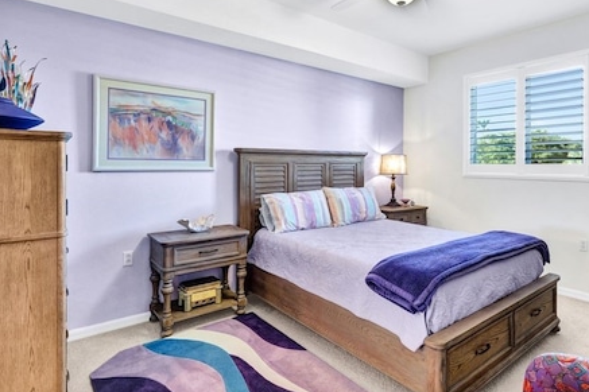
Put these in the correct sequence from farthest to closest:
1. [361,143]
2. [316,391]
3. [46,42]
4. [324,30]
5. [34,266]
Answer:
[361,143] → [324,30] → [46,42] → [316,391] → [34,266]

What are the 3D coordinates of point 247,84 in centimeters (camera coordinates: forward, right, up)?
(365, -45, 113)

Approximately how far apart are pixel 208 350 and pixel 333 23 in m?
3.18

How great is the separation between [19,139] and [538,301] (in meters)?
3.14

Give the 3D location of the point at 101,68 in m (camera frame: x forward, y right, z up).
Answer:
(2.98, -1.48, 1.01)

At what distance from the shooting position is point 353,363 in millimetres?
2443

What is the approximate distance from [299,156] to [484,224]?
2.30 m

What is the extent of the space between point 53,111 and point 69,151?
1.01ft

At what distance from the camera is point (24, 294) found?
67.7 inches

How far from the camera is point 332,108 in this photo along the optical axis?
4.29 m

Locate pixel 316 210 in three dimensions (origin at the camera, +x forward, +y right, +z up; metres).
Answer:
(3.52, 0.23, -0.13)

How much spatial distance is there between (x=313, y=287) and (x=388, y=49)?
2989 mm

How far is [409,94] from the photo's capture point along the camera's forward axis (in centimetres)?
490

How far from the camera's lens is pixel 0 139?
64.7 inches

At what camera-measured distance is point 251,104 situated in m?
3.69

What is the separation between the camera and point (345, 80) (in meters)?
4.37

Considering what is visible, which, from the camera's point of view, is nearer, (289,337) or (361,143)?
(289,337)

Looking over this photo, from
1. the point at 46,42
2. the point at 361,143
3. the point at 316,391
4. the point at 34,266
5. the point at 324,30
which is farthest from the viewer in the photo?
the point at 361,143

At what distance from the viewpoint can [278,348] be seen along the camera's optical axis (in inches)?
105

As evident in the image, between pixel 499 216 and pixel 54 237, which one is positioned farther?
pixel 499 216

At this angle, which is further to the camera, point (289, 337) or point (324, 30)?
point (324, 30)

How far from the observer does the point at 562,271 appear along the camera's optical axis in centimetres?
341

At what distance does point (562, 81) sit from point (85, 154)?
4.37 metres
